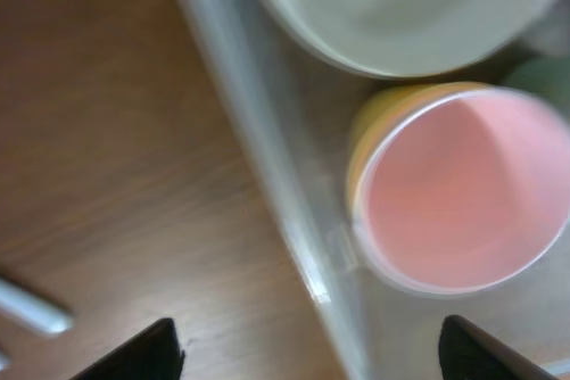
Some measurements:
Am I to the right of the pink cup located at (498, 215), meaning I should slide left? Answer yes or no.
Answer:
no
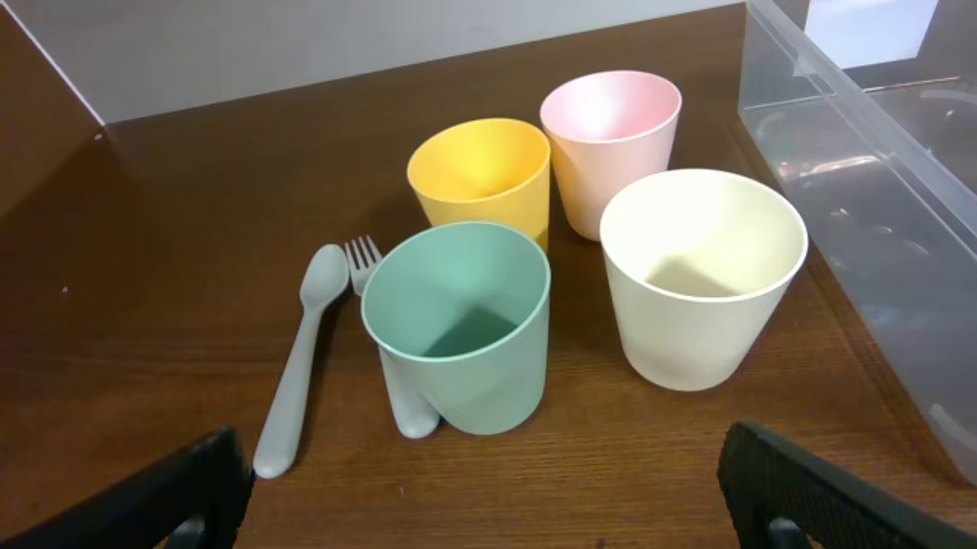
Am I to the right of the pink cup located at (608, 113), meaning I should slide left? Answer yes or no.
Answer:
no
